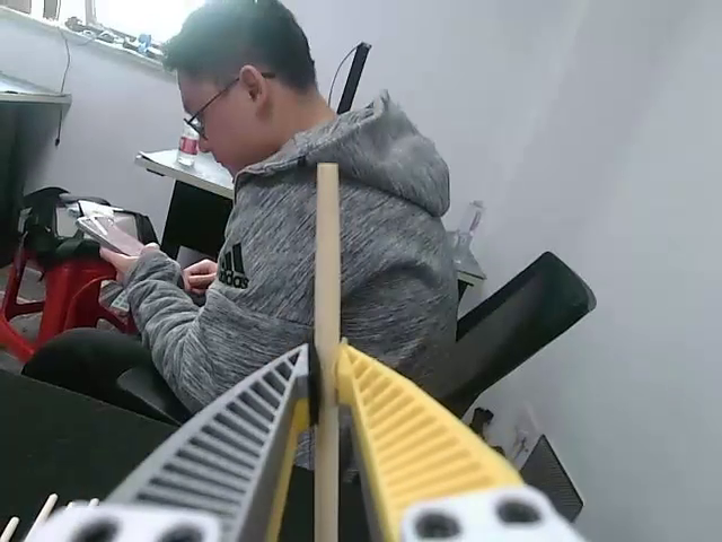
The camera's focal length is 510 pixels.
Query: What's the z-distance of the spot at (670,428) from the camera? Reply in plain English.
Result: I'd say 1.131 metres.
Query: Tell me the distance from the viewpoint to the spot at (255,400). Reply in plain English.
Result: It's 0.103 metres away.
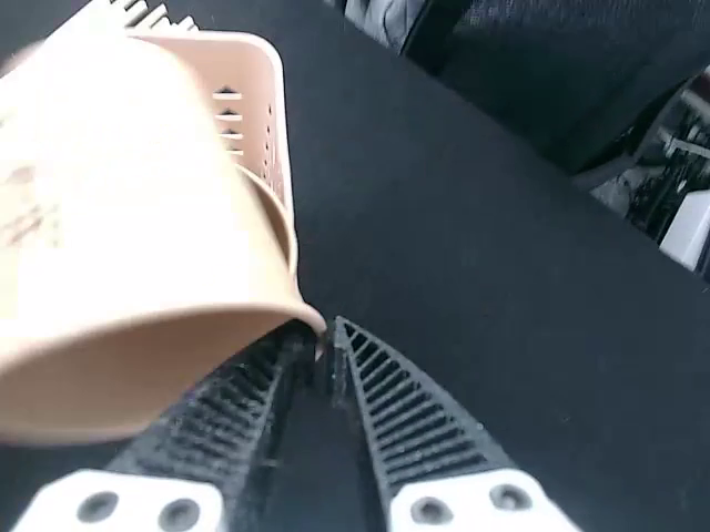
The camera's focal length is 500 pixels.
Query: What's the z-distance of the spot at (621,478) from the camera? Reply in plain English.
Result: I'd say 0.329 metres.
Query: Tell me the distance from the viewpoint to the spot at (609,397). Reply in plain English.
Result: It's 0.345 metres away.
